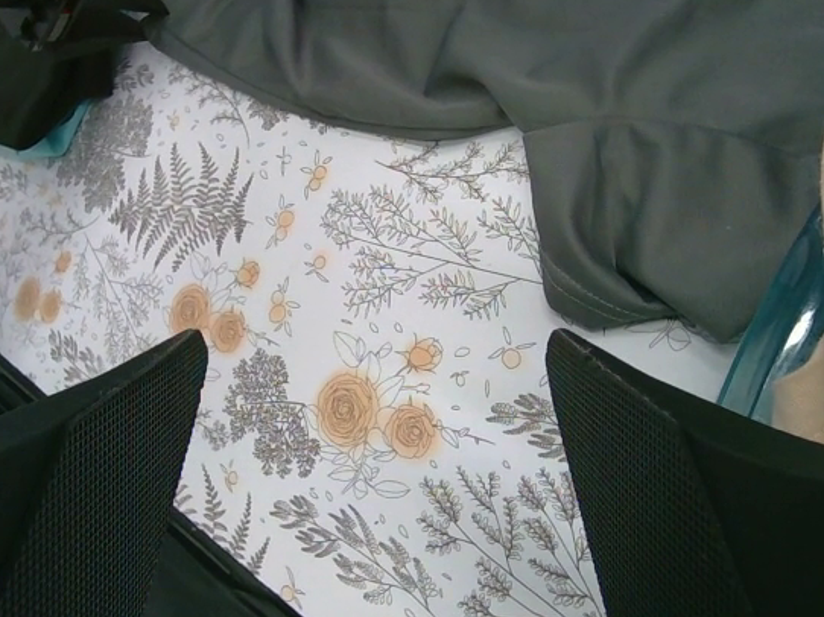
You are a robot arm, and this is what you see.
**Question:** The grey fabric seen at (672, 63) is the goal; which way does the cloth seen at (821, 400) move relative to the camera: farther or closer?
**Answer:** Farther

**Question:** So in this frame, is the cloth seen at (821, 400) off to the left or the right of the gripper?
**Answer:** Right

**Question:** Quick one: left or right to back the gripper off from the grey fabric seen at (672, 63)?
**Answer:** Left

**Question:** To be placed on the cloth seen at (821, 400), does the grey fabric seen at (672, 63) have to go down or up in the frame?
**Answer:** Down

